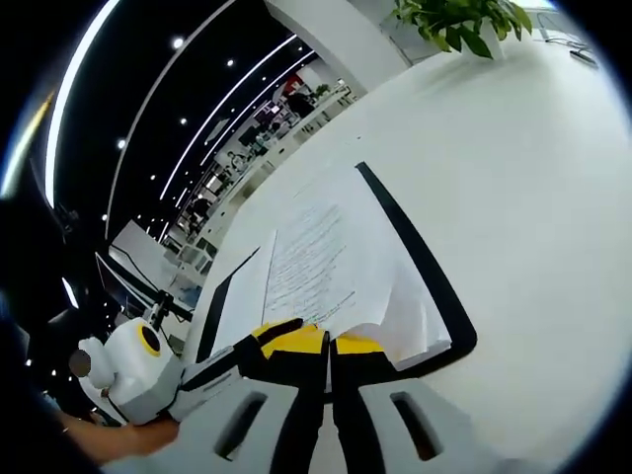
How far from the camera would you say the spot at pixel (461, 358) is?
approx. 87 millimetres
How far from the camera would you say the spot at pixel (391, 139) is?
approx. 315 millimetres
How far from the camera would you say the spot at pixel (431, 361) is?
approx. 100 millimetres
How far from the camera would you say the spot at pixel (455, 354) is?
approx. 92 millimetres
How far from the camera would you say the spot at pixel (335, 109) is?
approx. 3974 millimetres
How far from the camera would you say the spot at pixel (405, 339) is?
approx. 109 millimetres
